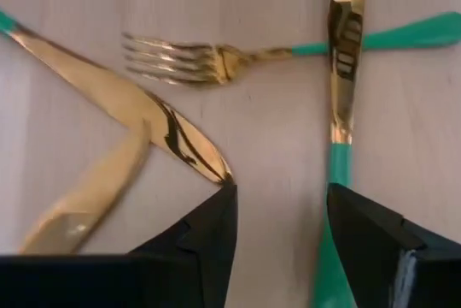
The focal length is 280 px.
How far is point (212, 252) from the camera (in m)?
0.068
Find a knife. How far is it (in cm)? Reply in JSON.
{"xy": [130, 103], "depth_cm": 13.8}
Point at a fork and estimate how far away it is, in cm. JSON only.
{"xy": [198, 65], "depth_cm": 14.4}
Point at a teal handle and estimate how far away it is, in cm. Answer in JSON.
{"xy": [439, 31], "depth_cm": 15.0}
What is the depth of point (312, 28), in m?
0.153
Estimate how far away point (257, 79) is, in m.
0.144
